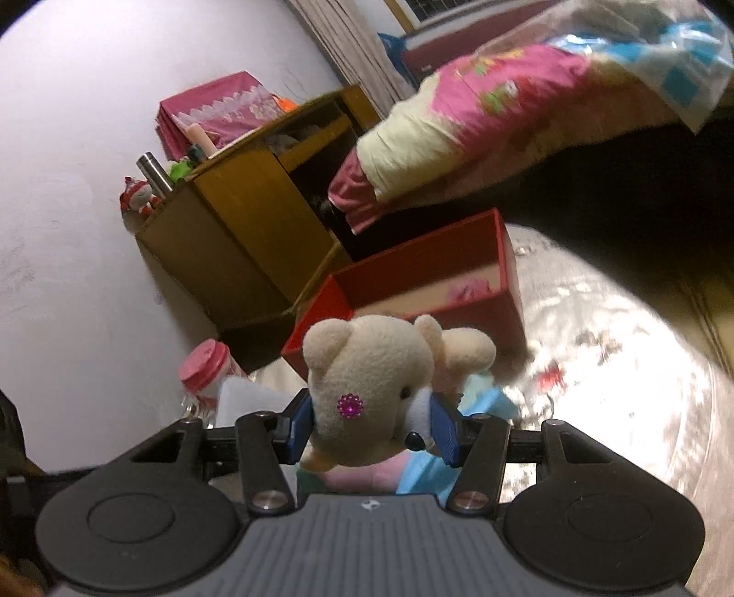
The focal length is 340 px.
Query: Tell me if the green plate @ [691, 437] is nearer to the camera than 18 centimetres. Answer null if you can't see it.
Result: null
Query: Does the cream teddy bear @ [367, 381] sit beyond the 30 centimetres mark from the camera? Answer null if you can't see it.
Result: no
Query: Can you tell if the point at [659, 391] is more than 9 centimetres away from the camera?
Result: yes
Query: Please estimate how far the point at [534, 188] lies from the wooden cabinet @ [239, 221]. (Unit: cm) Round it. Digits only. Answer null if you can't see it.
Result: 76
